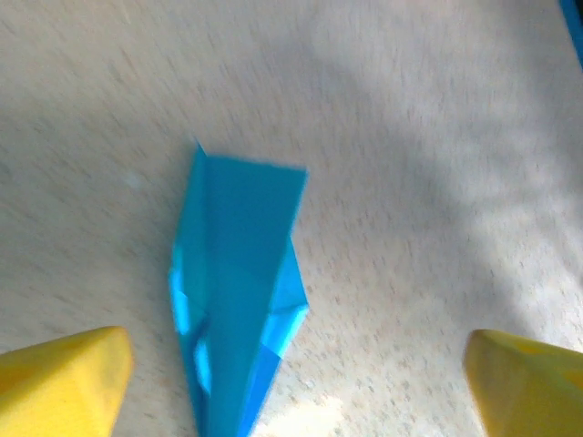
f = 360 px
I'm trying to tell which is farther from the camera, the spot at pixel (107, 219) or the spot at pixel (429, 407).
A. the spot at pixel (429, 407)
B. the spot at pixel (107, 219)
A.
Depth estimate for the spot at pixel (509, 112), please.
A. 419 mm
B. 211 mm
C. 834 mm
A.
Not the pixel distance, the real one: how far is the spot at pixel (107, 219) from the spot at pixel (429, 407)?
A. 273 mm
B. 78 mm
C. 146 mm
A.
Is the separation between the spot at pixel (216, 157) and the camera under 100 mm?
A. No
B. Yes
A.
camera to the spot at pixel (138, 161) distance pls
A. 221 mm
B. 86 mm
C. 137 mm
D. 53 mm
A.
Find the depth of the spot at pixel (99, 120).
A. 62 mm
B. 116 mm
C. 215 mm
C.
